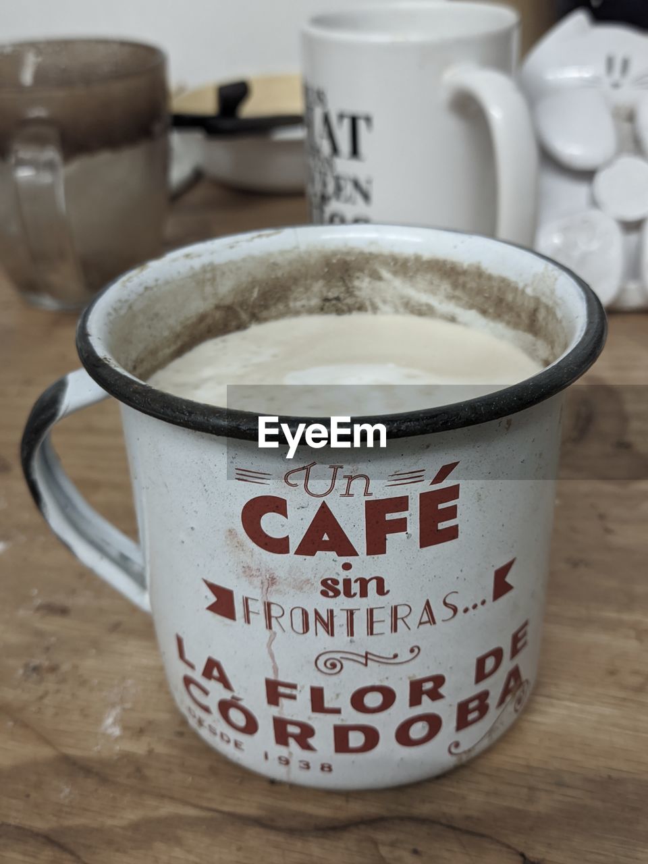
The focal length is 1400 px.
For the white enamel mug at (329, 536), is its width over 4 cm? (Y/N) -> Y
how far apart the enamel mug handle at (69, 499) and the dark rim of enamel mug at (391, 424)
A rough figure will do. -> about 9 cm
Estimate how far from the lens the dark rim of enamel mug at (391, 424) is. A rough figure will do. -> about 21 cm
